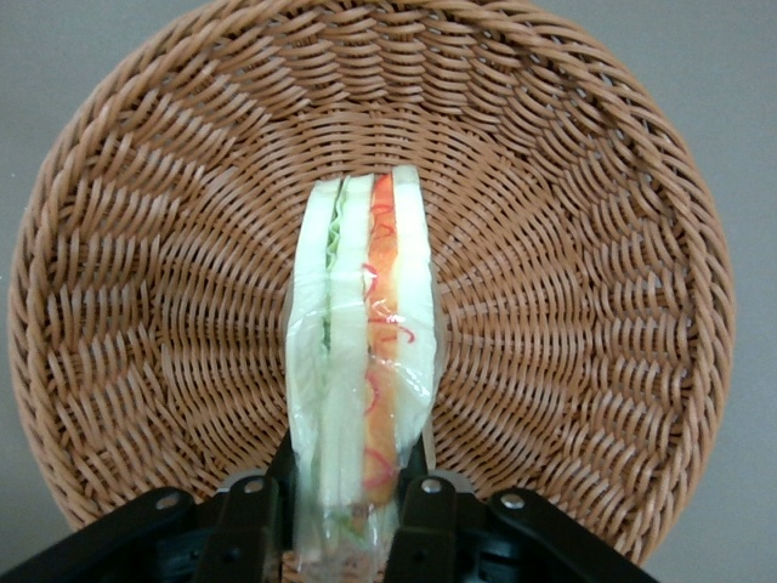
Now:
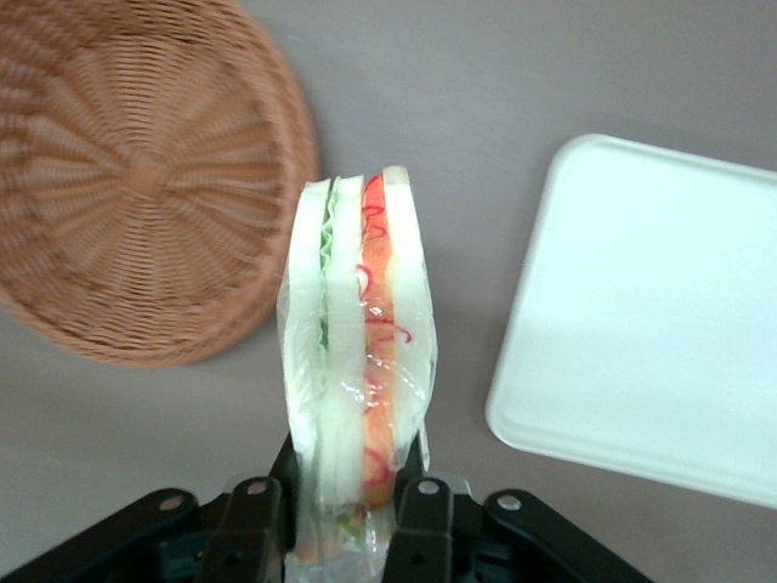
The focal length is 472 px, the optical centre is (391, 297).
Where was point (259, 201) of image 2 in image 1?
[532, 425]
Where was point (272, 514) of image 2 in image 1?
on the gripper
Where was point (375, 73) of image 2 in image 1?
[756, 295]
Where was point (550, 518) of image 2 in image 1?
on the gripper
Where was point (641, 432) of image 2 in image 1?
out of view
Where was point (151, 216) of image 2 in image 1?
hidden
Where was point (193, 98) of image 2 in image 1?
[494, 241]
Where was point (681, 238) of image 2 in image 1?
out of view
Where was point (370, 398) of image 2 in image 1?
moved
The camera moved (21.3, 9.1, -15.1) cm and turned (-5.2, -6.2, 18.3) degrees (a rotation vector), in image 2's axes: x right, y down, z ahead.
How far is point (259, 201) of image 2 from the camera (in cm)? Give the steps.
Match in image 1: (532, 425)
Lens distortion: small
Corrected for the turn = (532, 425) rotated by (5.2, 6.2, -18.3) degrees = (614, 325)
Shift in x = 614 - 259 = 355 px
Pixels from centre = 614 - 391 = 223 px
Depth = (focal length × move right - pixels from centre × move ahead) / shift = (472 × 21.3 - 223 × (-15.1)) / 355 = (10053.6 - (-3367.3)) / 355 = 13420.9 / 355 = 37.8 cm
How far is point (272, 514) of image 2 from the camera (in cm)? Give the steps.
Match in image 1: it moves with the camera, so can't triangulate
Estimated depth ≈ 10.6 cm
